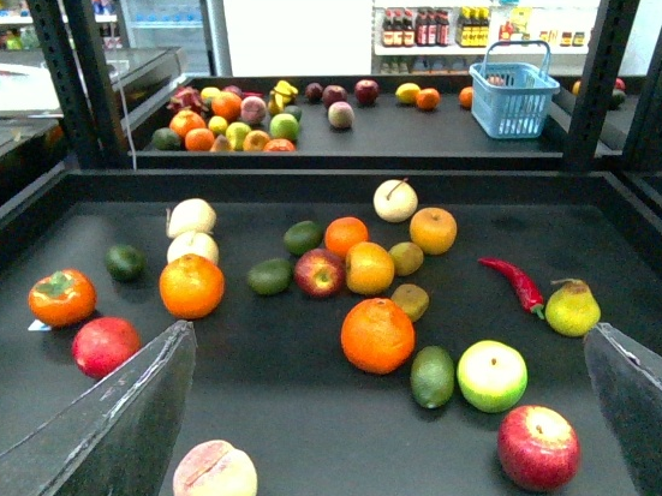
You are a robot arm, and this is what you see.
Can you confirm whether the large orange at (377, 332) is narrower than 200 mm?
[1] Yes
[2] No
1

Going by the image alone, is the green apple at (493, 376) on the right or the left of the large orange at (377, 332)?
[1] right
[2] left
1

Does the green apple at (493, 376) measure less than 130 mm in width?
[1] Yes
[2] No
1

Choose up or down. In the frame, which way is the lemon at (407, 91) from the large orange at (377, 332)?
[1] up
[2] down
1

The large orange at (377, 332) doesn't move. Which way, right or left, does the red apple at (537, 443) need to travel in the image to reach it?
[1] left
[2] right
1

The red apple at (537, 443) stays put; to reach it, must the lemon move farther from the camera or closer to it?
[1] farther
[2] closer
2

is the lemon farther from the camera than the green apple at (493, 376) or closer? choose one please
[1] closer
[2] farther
2

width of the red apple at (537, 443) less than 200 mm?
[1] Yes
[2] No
1

